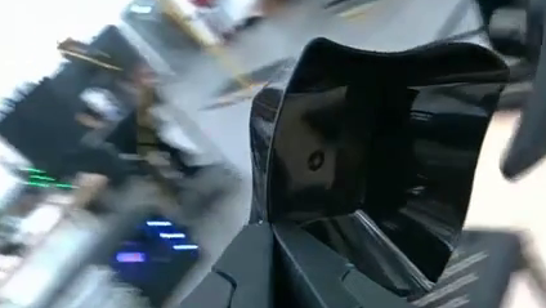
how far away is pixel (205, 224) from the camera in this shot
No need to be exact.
approximately 3.1 m

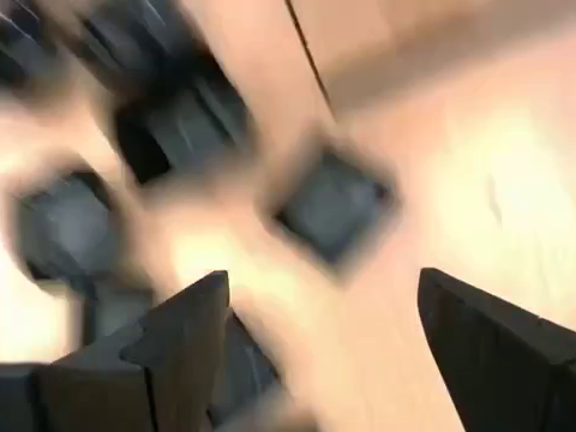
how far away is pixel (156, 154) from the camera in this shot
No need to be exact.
approximately 0.3 m

